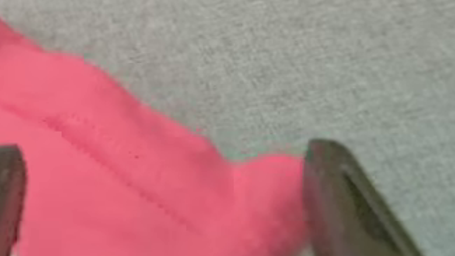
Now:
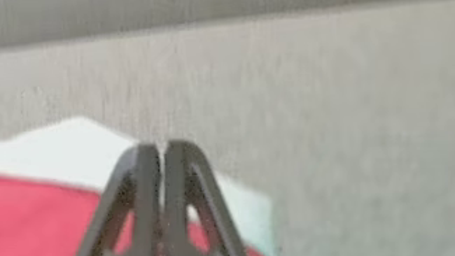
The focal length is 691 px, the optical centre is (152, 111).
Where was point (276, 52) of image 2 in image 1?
[137, 2]
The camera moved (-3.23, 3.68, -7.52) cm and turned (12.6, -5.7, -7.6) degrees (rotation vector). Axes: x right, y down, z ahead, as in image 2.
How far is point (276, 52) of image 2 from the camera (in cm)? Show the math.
In image 1: (137, 2)
Lens distortion: small
With the camera's turn undone = (137, 2) rotated by (-12.6, 5.7, 7.6) degrees = (210, 158)
Parallax in y = 158 - 52 = 106 px
Pixels from centre = 158 - 111 = 47 px
Depth = (focal length · move down - pixels from centre · move ahead) / parallax = (691 · 3.68 - 47 · (-7.52)) / 106 = (2542.88 - (-353.44)) / 106 = 2896.32 / 106 = 27.3 cm
